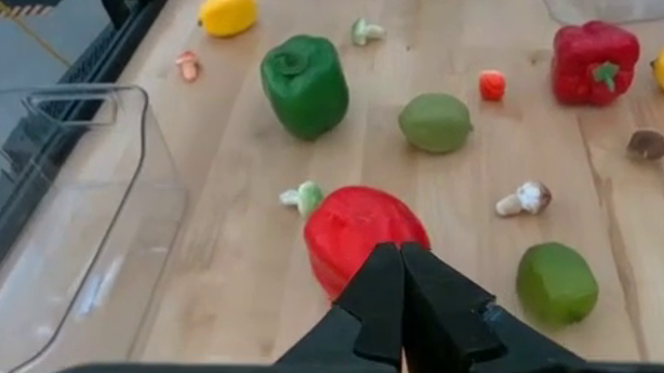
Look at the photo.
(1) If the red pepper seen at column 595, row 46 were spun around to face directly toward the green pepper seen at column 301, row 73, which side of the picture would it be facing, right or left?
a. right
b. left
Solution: b
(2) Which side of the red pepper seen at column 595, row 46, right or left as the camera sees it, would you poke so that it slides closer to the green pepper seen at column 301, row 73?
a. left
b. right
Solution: b
